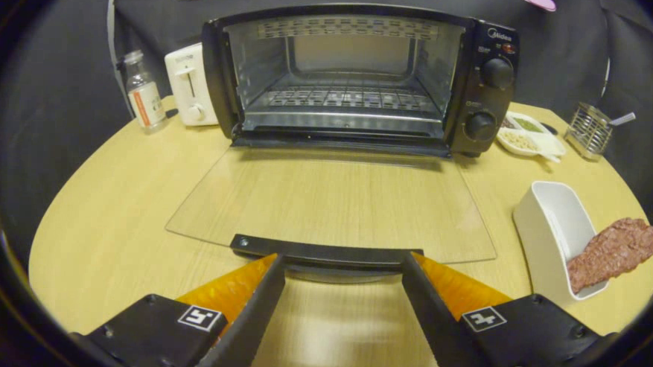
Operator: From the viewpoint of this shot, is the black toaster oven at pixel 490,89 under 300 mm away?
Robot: yes
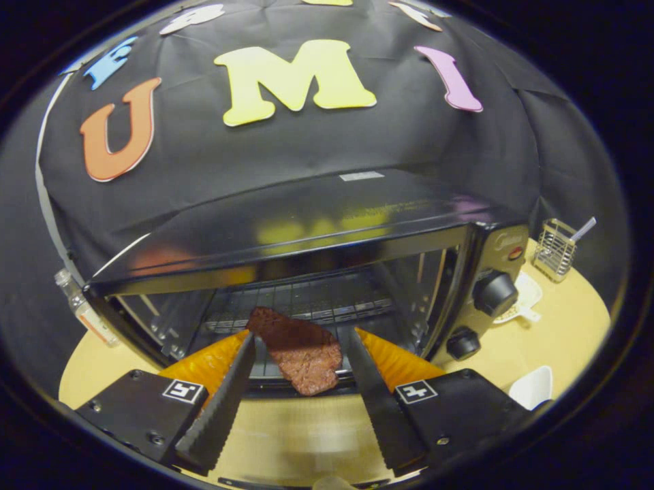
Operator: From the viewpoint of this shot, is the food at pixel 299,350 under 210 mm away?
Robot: yes
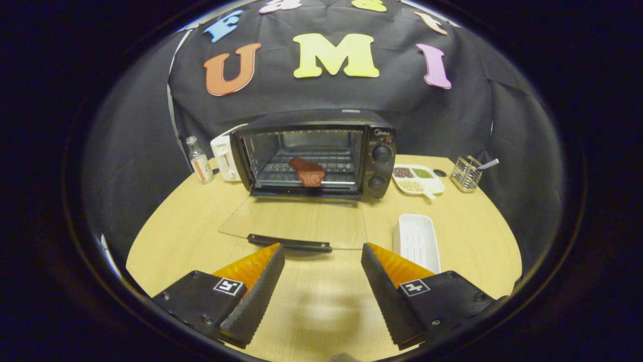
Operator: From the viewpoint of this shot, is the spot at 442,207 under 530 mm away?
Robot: yes
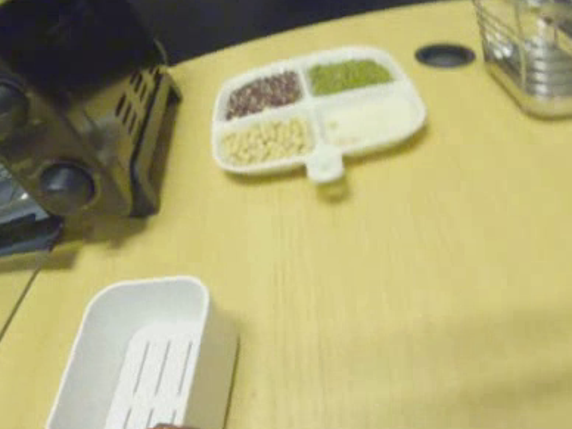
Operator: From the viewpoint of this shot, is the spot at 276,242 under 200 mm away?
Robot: no
